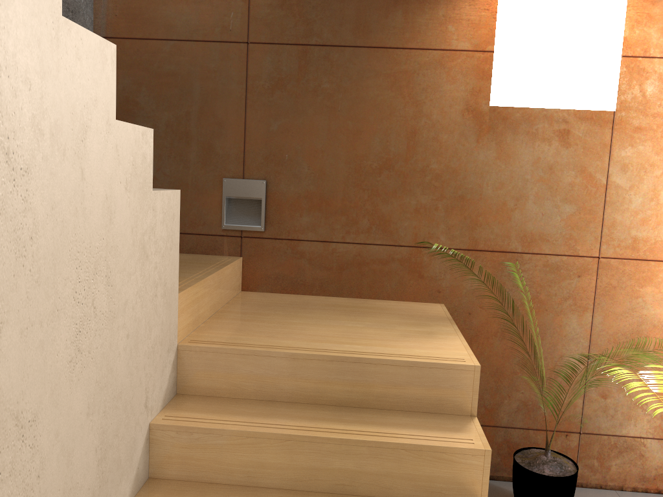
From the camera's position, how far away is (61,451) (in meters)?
1.26

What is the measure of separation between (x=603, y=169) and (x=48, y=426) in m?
2.62

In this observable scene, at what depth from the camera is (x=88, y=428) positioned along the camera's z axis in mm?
1381

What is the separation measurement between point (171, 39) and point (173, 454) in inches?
80.2

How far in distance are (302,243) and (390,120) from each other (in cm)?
76

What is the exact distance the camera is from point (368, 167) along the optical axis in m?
2.89

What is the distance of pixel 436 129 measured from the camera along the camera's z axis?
2.84 m

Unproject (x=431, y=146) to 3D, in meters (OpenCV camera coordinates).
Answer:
(0.50, -0.51, 2.85)

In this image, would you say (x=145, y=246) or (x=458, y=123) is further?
(x=458, y=123)

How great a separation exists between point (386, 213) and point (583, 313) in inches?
43.8

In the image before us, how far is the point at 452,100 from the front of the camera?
2.82 m

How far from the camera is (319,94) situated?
2.86 meters

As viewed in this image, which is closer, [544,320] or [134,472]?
[134,472]

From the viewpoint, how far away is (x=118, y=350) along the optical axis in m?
1.52

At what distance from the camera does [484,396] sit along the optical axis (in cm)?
298

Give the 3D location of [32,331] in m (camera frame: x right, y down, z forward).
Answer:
(-0.58, 0.16, 1.12)

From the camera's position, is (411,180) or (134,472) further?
(411,180)

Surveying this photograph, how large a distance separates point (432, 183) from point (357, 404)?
1.31 m

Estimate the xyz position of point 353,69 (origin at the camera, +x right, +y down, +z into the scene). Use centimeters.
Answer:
(11, -88, 284)

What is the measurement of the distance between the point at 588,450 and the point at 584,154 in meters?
1.52

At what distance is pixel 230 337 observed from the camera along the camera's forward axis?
2.13 metres
